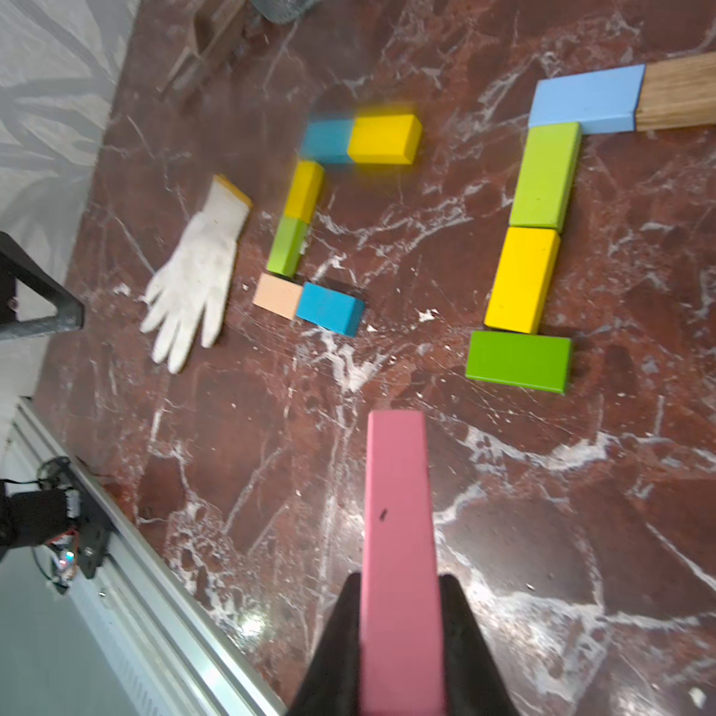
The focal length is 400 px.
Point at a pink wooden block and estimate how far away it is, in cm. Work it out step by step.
Position in the image: (401, 622)
Endpoints: (363, 563), (435, 563)
Span in pixels = 435 − 363 = 72 px
Real span ≈ 1.4 cm
Depth = focal length × real span / span in pixels = 400 × 1.4 / 72 = 7.8 cm
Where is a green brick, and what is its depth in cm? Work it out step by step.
Position in the image: (513, 359)
Endpoints: (469, 350), (569, 366)
Span in pixels = √((569 − 469)² + (366 − 350)²) = 101 px
Real span ≈ 6.0 cm
Depth = focal length × real span / span in pixels = 400 × 6.0 / 101 = 23.8 cm
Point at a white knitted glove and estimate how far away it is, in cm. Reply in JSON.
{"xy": [187, 289], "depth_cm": 46.0}
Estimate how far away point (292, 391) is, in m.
0.363
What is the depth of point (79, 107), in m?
0.677
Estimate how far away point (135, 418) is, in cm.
50.0
